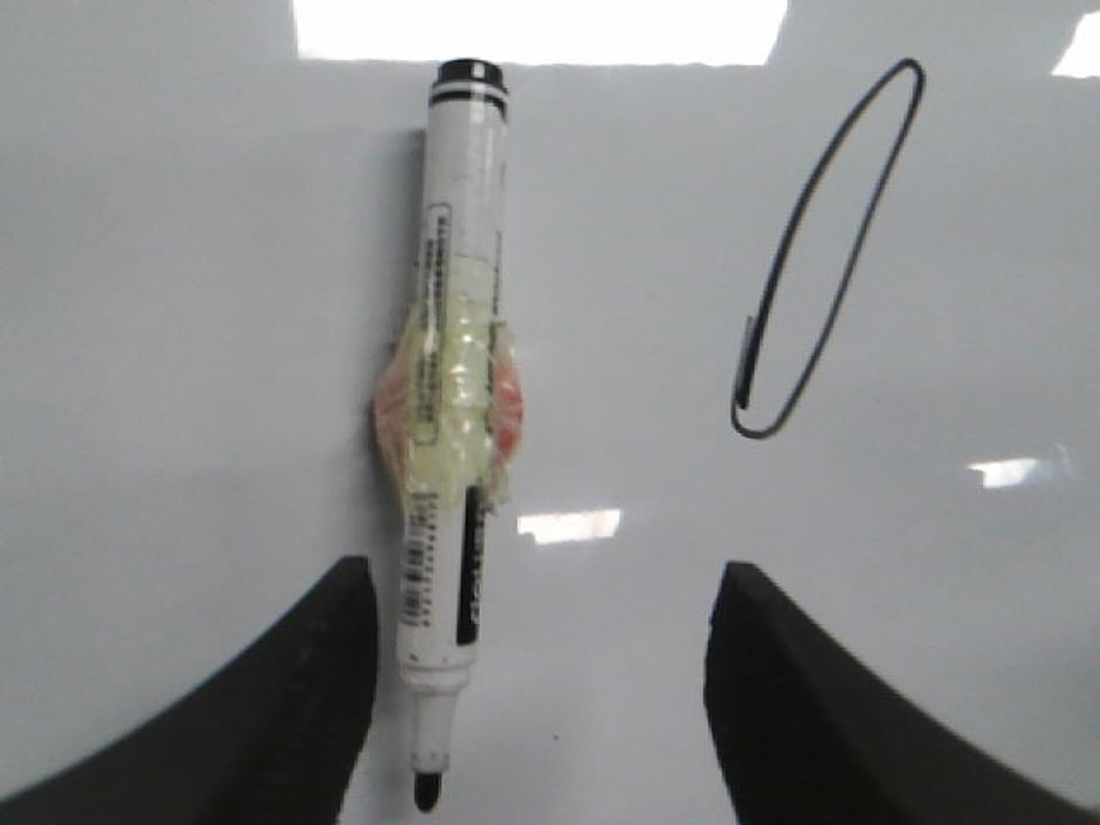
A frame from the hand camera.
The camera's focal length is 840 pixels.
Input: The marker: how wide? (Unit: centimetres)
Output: 1.7 centimeters.
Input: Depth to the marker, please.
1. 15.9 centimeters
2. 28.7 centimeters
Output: 1
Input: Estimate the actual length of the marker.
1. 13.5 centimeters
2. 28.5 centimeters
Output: 1
